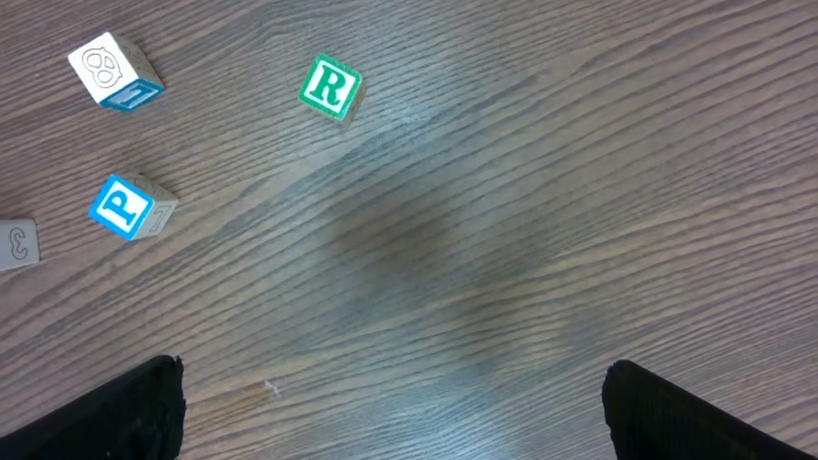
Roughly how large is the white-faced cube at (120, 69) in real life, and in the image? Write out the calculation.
True size ≈ 3.9 cm
Endpoints: (88, 91), (144, 55)
Size in pixels = sqrt((144 - 88)^2 + (91 - 55)^2) = 67 px
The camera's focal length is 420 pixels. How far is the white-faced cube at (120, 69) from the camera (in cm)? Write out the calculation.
Distance = focal length * true size / size in pixels = 420 * 3.9 / 67 = 24.4 cm
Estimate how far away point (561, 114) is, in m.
0.273
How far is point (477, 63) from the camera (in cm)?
26.9
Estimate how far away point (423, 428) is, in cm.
29.6
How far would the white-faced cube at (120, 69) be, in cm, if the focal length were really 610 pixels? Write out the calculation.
Distance = focal length * true size / size in pixels = 610 * 3.9 / 67 = 35.5 cm
